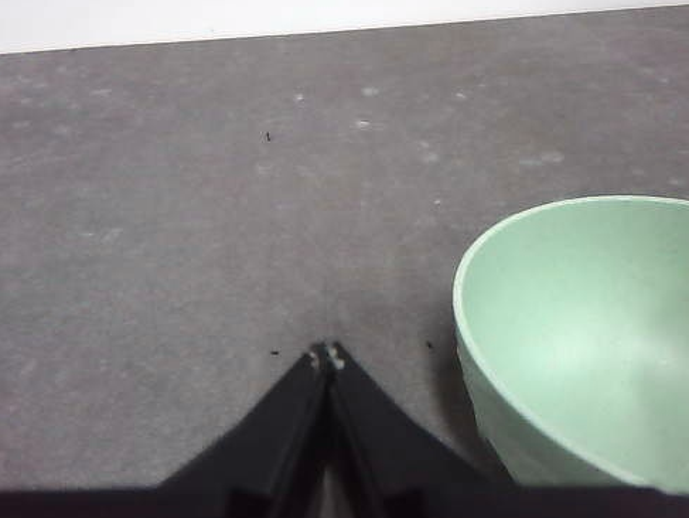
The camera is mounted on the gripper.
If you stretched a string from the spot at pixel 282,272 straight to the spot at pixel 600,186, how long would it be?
About 8.8 in

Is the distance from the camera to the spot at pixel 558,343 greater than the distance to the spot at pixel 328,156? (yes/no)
No

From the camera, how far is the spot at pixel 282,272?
About 14.2 in

